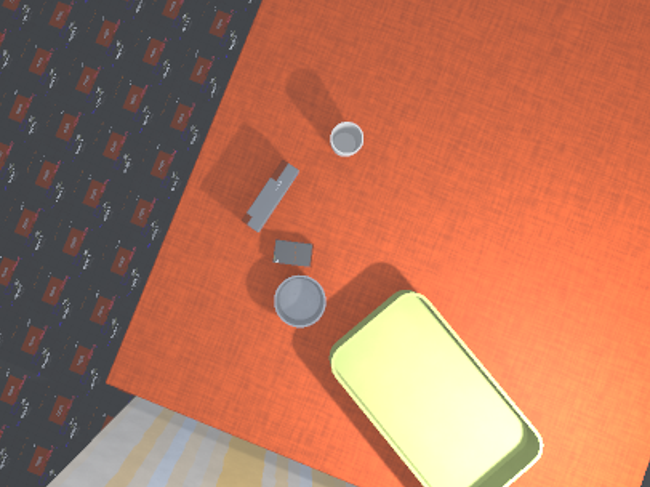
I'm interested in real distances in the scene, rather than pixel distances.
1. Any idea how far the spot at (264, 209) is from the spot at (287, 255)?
about 96 mm
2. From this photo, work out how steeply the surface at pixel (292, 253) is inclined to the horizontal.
about 0°
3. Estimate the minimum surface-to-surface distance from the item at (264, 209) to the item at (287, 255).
about 33 mm
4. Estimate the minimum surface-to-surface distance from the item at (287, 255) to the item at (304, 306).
about 17 mm
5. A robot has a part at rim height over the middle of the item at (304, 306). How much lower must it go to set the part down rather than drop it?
about 35 mm
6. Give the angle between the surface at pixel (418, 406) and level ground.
about 0°
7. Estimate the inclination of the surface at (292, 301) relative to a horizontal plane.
about 0°
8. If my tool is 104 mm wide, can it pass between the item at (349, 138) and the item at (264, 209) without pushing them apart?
no
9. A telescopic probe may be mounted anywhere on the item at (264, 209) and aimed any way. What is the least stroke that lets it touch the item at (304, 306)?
about 97 mm
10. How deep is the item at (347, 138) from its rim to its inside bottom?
about 60 mm
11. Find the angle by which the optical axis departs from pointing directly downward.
about 3°
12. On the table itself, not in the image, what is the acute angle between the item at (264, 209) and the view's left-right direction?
about 56°
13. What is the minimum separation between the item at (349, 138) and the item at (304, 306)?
about 222 mm
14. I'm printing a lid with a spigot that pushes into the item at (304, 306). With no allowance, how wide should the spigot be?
about 84 mm
